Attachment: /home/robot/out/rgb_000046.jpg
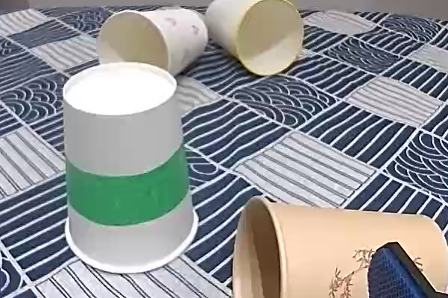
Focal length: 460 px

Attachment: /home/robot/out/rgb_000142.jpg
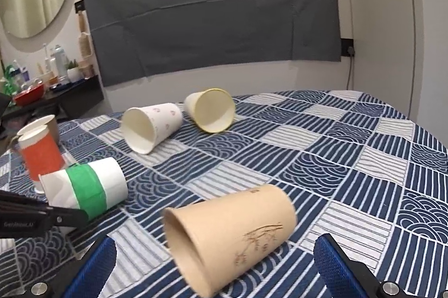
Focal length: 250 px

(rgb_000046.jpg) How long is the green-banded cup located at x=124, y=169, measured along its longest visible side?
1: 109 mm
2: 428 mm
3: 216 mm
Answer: 1: 109 mm
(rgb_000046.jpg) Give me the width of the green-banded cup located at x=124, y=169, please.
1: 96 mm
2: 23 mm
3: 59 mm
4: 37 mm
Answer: 3: 59 mm
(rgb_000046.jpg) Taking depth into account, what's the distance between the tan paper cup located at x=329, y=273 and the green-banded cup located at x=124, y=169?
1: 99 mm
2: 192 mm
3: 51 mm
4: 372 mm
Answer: 1: 99 mm
